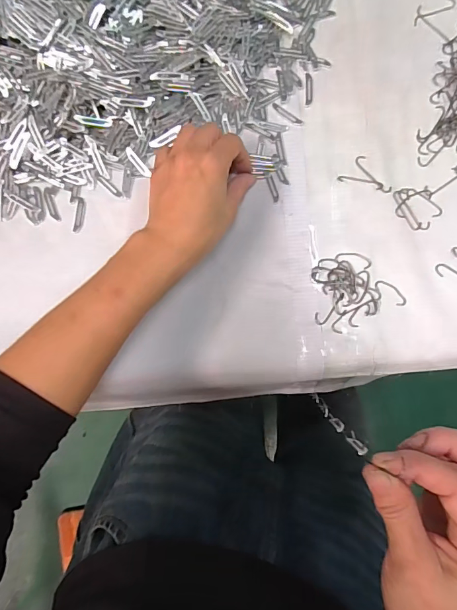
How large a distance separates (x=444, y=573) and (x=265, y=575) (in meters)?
0.177

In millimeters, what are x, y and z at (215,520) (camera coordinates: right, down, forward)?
(-11, 194, 347)

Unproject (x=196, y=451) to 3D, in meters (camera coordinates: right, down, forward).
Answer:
(-0.033, 0.154, 0.410)

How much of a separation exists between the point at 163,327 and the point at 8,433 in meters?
0.148

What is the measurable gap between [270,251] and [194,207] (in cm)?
9.4

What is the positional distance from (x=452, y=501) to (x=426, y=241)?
0.246 m

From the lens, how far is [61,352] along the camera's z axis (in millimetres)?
264

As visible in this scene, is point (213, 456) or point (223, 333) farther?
point (213, 456)

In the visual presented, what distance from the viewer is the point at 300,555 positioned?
1.118 feet

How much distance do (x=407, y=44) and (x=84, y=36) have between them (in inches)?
11.73

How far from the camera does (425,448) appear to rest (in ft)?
0.690

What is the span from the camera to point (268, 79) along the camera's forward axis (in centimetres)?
38.0

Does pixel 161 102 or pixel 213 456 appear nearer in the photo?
pixel 161 102

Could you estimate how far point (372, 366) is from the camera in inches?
14.15

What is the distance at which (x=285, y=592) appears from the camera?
0.315 meters

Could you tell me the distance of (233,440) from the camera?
440mm

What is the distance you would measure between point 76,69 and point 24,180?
4.21 inches

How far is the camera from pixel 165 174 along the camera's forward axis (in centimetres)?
31.7

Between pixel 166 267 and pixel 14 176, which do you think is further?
pixel 14 176

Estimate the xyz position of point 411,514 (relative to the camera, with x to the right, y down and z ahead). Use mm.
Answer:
(97, 111, 199)

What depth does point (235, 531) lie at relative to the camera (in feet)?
1.115

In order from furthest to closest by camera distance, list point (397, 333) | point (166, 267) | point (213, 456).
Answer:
1. point (213, 456)
2. point (397, 333)
3. point (166, 267)

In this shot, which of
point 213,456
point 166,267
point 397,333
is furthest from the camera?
point 213,456
